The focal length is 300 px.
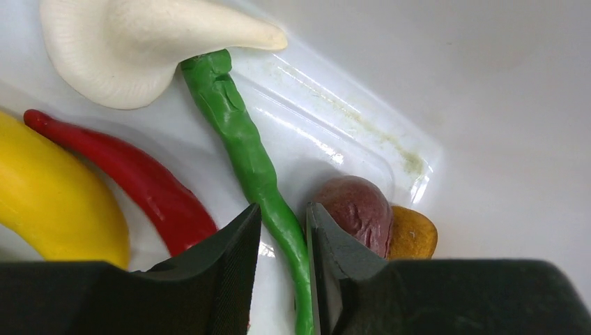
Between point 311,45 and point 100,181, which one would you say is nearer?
point 100,181

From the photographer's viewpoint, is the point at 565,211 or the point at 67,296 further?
the point at 565,211

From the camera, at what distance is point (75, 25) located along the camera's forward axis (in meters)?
0.116

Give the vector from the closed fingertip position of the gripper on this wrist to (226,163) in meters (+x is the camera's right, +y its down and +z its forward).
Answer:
(-0.035, -0.023, 0.026)

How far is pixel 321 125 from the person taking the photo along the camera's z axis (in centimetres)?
19.6

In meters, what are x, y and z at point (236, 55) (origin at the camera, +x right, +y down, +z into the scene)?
(-0.033, -0.062, 0.163)

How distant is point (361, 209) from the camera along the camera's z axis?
0.167 m

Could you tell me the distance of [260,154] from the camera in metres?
0.163

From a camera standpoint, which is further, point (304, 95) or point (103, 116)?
point (304, 95)

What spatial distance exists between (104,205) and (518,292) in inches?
5.88

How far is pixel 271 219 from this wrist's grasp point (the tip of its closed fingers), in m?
0.028

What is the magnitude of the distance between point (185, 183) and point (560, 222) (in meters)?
0.218

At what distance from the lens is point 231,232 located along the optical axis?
0.102 meters

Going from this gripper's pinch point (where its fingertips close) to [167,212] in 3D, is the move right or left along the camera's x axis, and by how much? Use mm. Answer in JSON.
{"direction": "left", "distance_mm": 55}

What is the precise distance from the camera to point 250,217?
0.390 feet

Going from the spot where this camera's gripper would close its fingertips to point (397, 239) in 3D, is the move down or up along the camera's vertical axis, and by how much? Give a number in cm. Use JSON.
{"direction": "down", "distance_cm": 2.7}

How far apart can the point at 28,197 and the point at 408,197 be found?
0.234 metres

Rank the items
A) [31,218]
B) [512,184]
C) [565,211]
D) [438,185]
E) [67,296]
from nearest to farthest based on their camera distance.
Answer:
[67,296], [31,218], [565,211], [512,184], [438,185]

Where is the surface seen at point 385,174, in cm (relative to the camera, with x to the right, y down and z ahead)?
(6.6, 0.2, 22.9)

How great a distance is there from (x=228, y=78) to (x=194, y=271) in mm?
107

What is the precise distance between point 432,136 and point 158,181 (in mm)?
191

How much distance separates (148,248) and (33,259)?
4.8 cm

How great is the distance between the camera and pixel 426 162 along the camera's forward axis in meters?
0.243

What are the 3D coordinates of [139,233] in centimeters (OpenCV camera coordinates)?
(-8.6, 3.3, 16.2)

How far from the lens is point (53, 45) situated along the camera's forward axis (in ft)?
0.390

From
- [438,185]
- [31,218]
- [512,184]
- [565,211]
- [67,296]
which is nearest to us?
[67,296]

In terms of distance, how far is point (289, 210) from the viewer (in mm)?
182
